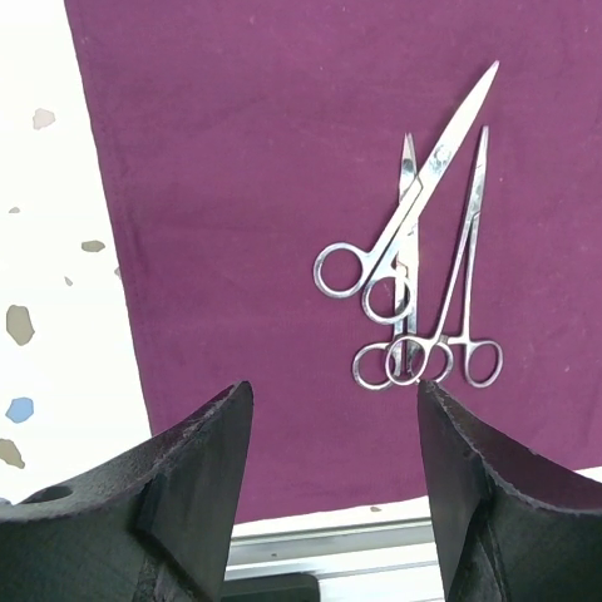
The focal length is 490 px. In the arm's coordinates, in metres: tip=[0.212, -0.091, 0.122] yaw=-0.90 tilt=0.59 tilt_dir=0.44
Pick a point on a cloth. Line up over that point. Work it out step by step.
Cloth: pixel (252, 119)
Going straight down, the gripper lands at: (311, 296)
Offset right in the image ≈ -0.025 m
Offset up in the image ≈ 0.085 m
Image right, in the arm's axes = (cos(yaw), sin(yaw)) = (cos(-0.90), sin(-0.90)) = (0.622, -0.783)
Image up, in the arm's axes = (-sin(yaw), cos(yaw)) = (0.783, 0.622)
Move = offset right × image right + offset up × image up = -0.025 × (0.622, -0.783) + 0.085 × (0.783, 0.622) = (0.051, 0.072) m
Target = tip + move = (0.212, -0.091) + (0.051, 0.072) = (0.263, -0.019) m
Distance to move = √(0.051² + 0.072²) = 0.088 m
Lined up before moving (within 0.02 m)? 0.088 ≥ 0.02, so no
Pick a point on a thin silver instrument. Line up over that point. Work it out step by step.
Thin silver instrument: pixel (406, 266)
Going straight down, the gripper lands at: (311, 296)
Offset right in the image ≈ 0.050 m
Offset up in the image ≈ 0.014 m
Image right, in the arm's axes = (cos(yaw), sin(yaw)) = (cos(-0.90), sin(-0.90)) = (0.622, -0.783)
Image up, in the arm's axes = (-sin(yaw), cos(yaw)) = (0.783, 0.622)
Move = offset right × image right + offset up × image up = 0.050 × (0.622, -0.783) + 0.014 × (0.783, 0.622) = (0.042, -0.030) m
Target = tip + move = (0.212, -0.091) + (0.042, -0.030) = (0.254, -0.121) m
Distance to move = √(0.042² + (-0.030)²) = 0.052 m
Lined up before moving (within 0.02 m)? 0.052 ≥ 0.02, so no
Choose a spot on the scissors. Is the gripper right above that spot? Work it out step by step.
Scissors: pixel (375, 262)
Going straight down, the gripper lands at: (311, 296)
Offset right in the image ≈ 0.033 m
Offset up in the image ≈ 0.017 m
Image right, in the arm's axes = (cos(yaw), sin(yaw)) = (cos(-0.90), sin(-0.90)) = (0.622, -0.783)
Image up, in the arm's axes = (-sin(yaw), cos(yaw)) = (0.783, 0.622)
Move = offset right × image right + offset up × image up = 0.033 × (0.622, -0.783) + 0.017 × (0.783, 0.622) = (0.034, -0.015) m
Target = tip + move = (0.212, -0.091) + (0.034, -0.015) = (0.246, -0.106) m
Distance to move = √(0.034² + (-0.015)²) = 0.037 m
Lined up (within 0.02 m)? 0.037 ≥ 0.02, so no
